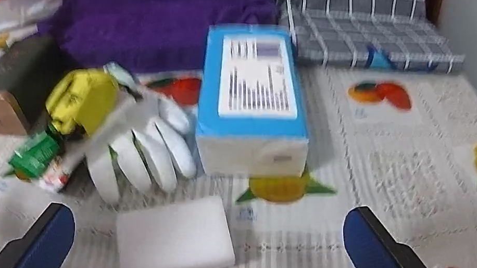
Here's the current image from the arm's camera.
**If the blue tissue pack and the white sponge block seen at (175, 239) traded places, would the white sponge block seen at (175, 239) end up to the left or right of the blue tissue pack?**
right

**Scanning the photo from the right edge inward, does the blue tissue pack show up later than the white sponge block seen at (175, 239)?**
no

